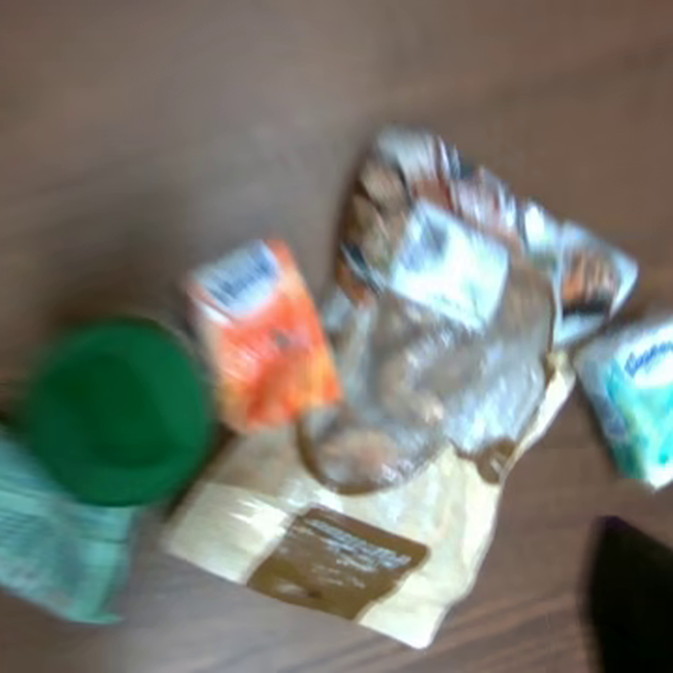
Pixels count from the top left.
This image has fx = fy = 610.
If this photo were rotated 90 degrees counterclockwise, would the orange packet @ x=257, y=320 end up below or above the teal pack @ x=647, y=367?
Below.
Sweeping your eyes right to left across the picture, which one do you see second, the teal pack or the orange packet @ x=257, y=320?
The orange packet.
